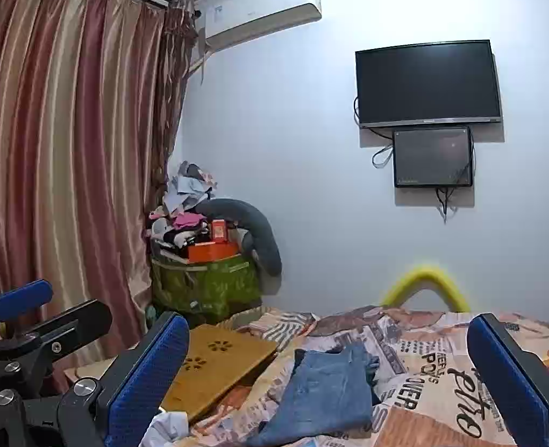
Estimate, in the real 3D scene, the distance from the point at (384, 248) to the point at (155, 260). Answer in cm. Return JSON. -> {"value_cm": 137.5}
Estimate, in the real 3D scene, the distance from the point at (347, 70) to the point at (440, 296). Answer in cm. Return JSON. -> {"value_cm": 136.0}
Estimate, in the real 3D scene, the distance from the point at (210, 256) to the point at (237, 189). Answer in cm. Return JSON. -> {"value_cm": 57.8}
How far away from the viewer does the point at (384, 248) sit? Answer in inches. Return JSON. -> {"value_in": 67.8}
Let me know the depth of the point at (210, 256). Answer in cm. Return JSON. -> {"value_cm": 177.3}
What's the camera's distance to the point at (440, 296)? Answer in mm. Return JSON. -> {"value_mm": 1568}
